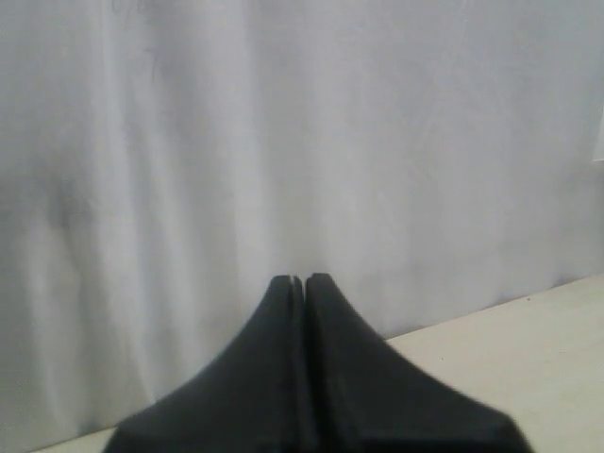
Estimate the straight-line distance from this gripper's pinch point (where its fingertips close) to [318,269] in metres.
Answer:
0.618

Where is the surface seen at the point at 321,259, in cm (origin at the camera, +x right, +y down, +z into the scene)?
(3.3, 8.5, 73.1)

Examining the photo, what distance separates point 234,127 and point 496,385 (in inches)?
20.26

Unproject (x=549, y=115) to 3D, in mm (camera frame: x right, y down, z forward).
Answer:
(450, -162, 847)

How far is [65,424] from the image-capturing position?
62.2cm

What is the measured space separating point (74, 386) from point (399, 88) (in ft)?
2.028

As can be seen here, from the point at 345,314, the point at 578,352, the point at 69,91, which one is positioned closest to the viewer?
the point at 345,314

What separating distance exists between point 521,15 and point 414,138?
271mm

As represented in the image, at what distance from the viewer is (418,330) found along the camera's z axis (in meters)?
0.830

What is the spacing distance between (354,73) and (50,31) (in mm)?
388

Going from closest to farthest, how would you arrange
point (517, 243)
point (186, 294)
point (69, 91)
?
1. point (69, 91)
2. point (186, 294)
3. point (517, 243)

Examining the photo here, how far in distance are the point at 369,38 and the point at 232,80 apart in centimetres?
21.3

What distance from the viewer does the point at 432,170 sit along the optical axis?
2.549 feet

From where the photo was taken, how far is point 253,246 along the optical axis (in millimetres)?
679

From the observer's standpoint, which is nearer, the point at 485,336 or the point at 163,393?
the point at 163,393

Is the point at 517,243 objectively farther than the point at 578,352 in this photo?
Yes

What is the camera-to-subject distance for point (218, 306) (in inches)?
26.70

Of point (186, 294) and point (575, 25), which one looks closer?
point (186, 294)

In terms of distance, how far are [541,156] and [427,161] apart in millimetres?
252

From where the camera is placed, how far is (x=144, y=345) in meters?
0.645

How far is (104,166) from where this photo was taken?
1.845ft

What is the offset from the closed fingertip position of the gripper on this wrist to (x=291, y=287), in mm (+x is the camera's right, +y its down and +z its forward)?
(-4, -13, -12)

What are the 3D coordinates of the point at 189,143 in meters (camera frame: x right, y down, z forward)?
(-0.146, -0.080, 0.609)

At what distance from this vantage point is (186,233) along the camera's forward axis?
63.6 cm

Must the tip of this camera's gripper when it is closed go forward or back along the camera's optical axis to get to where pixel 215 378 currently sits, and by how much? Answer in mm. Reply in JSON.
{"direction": "back", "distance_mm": 50}

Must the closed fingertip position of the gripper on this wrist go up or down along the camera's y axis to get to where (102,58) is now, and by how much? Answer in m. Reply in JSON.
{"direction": "up", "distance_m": 0.200}

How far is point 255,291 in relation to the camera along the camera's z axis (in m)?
0.696
